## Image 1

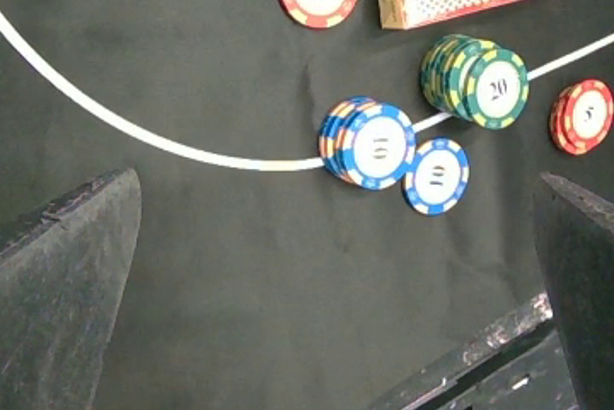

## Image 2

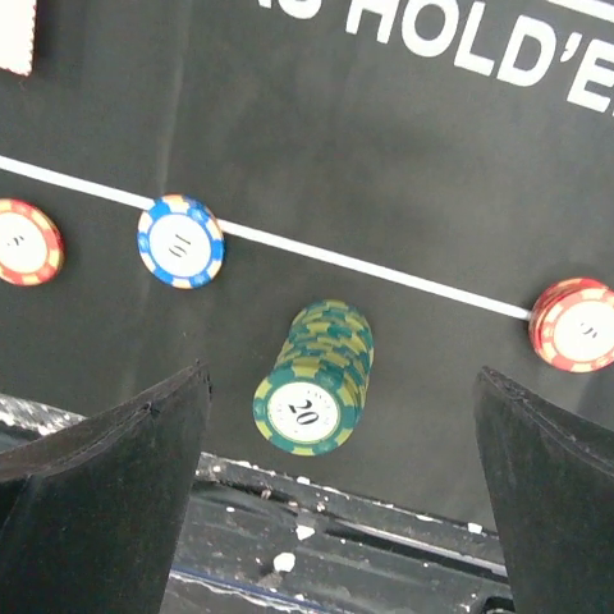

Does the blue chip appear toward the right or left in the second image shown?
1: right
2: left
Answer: 2
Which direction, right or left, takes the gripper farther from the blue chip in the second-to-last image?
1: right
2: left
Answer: 2
